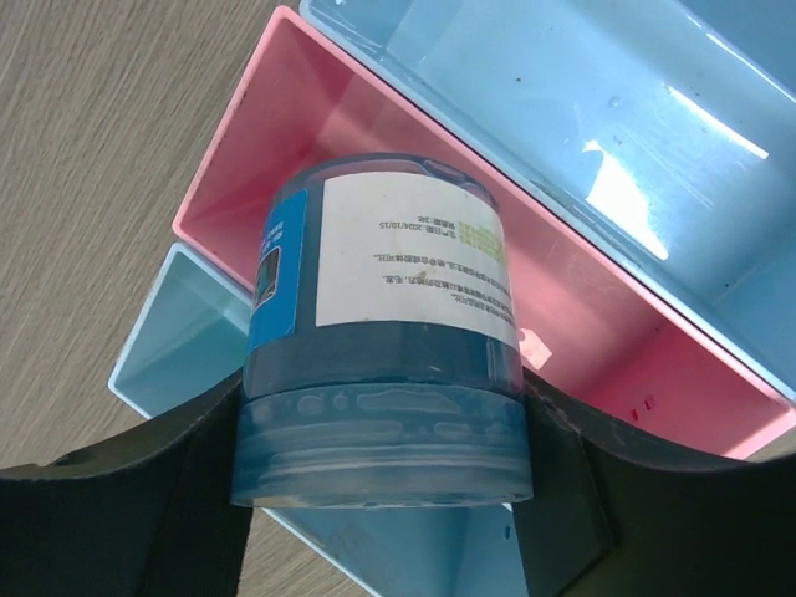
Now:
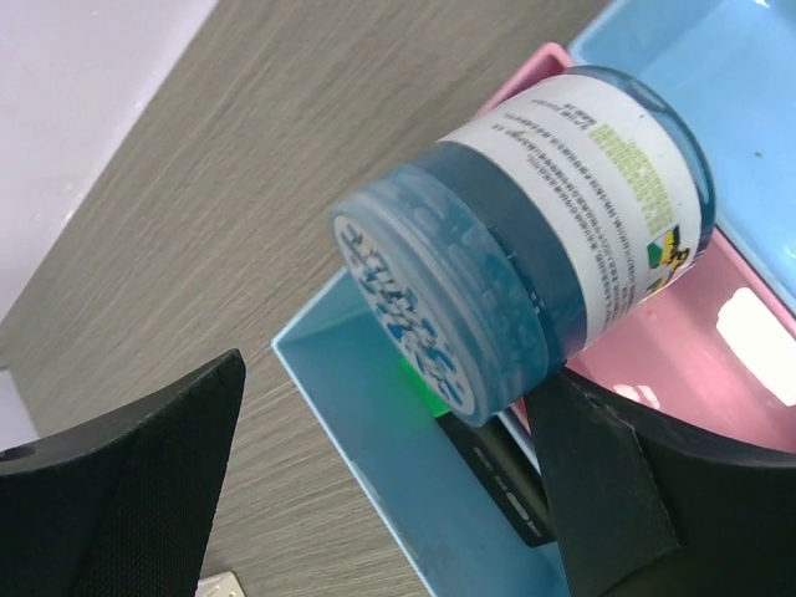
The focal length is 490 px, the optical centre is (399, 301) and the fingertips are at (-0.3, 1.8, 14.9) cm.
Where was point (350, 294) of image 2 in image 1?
[182, 308]
